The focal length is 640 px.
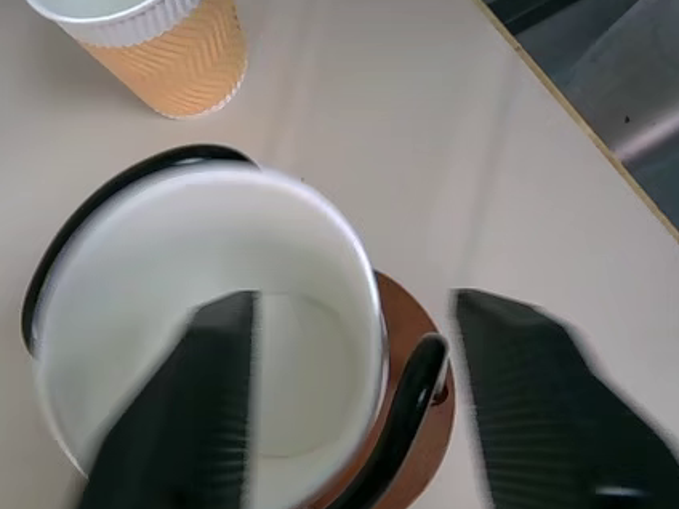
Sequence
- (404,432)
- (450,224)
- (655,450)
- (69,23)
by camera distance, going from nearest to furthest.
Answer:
(655,450) < (404,432) < (69,23) < (450,224)

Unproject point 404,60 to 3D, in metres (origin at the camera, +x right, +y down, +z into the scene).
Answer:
(0.028, -0.085, 0.278)

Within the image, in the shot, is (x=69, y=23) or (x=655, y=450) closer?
(x=655, y=450)

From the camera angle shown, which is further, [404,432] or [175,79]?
[175,79]

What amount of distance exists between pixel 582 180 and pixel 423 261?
69 millimetres

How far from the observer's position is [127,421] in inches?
2.90

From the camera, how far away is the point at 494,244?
0.250m

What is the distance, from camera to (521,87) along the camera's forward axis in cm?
26.8

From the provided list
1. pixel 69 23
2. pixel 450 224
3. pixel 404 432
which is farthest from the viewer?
pixel 450 224

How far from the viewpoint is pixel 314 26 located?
28.8 cm

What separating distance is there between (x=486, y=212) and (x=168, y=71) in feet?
0.445

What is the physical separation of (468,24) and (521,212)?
9.0 centimetres

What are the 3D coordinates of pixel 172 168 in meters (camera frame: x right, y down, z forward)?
(-0.037, -0.019, 0.138)

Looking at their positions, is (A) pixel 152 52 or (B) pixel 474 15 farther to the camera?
(B) pixel 474 15

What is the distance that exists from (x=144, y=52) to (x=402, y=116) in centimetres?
10.8

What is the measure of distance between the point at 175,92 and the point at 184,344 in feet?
0.643

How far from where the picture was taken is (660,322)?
0.234m

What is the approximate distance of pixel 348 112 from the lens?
27.4 centimetres

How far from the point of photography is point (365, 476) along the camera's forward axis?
11.6 centimetres

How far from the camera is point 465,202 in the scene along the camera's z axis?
256 millimetres

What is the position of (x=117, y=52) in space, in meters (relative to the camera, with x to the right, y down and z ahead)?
(-0.081, -0.074, 0.224)

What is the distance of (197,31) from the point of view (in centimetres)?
22.9

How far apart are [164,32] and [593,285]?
0.595ft
